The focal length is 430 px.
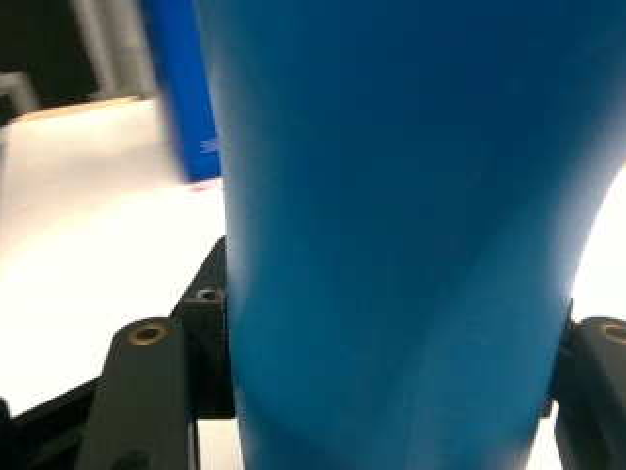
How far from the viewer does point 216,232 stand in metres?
0.30

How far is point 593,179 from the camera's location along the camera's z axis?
0.161ft

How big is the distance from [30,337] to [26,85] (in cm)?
165.6

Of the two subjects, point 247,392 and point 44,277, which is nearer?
point 247,392

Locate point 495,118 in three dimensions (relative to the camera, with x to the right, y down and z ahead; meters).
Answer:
(0.018, -0.011, 0.042)

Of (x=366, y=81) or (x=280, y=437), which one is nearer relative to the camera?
(x=366, y=81)

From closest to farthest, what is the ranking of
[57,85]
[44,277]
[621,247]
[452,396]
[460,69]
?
[460,69] → [452,396] → [44,277] → [621,247] → [57,85]

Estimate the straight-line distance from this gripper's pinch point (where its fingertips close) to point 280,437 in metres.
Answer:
0.05

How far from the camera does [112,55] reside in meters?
1.49

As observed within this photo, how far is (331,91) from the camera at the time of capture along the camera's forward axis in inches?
1.68

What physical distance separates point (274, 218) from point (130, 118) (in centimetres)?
47.2

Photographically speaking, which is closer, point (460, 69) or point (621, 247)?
point (460, 69)

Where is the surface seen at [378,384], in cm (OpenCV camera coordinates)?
(0.9, 2.1, 6.0)

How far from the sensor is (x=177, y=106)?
314 mm

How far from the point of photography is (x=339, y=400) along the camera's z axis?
6.3 centimetres

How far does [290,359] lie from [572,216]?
0.139 ft

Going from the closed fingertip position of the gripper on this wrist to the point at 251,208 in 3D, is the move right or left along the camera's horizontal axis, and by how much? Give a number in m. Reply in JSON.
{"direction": "left", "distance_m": 0.018}

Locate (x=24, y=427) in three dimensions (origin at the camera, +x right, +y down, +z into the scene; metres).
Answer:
(-0.043, 0.029, 0.064)

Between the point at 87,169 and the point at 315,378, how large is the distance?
0.38 meters

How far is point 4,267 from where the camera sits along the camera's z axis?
27.0 centimetres

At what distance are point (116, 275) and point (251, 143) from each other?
0.25 metres

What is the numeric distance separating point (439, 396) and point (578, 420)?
0.091 ft

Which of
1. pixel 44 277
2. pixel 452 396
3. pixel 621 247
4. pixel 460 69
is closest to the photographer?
pixel 460 69

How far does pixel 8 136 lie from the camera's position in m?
0.43

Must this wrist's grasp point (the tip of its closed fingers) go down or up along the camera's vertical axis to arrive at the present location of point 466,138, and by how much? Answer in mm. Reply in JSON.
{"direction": "up", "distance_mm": 16}

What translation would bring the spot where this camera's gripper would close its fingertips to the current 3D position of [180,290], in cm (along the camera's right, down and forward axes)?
(-8.9, 2.7, 14.3)

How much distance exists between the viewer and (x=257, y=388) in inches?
2.76
